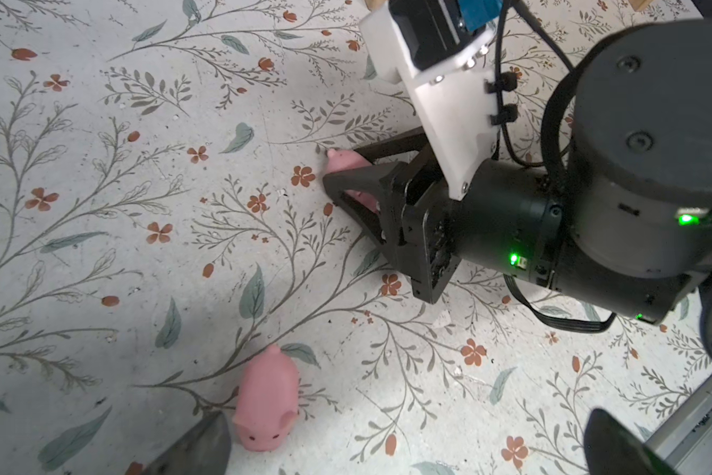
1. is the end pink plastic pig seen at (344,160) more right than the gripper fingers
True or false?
False.
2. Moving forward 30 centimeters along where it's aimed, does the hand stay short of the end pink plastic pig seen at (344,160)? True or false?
False.
